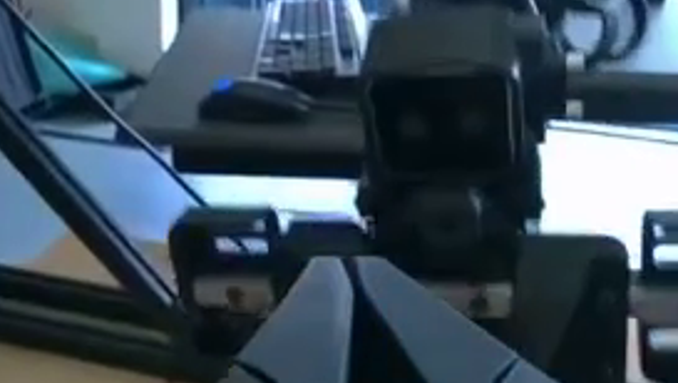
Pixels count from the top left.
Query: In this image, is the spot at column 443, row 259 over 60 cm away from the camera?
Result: No.
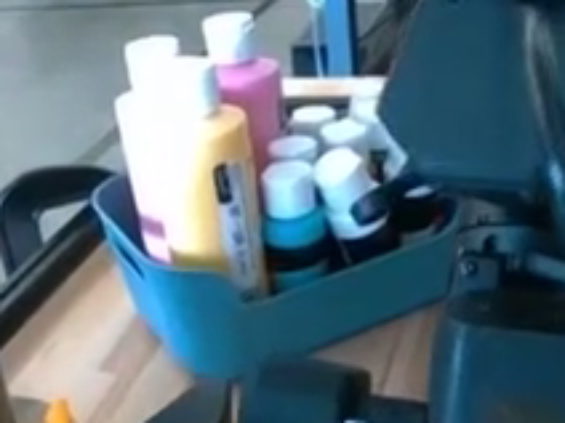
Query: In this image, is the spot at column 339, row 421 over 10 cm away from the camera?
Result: Yes.
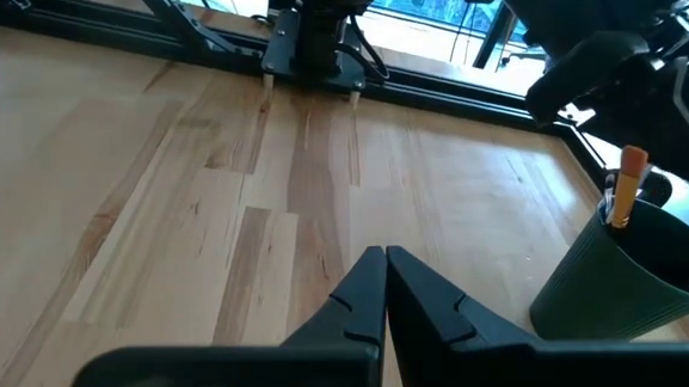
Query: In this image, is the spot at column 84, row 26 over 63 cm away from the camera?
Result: No.
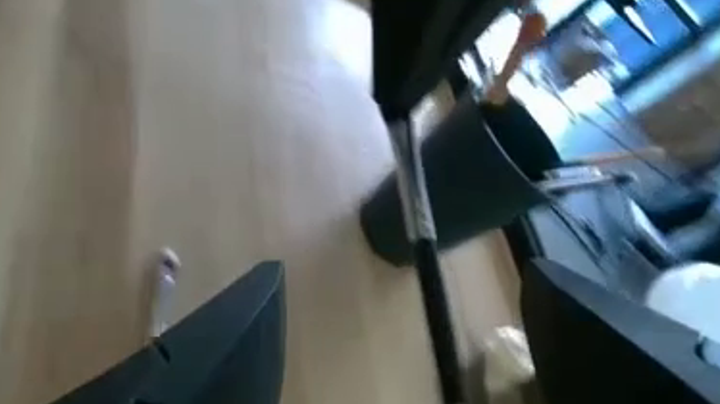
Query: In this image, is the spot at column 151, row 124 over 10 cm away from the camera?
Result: Yes.
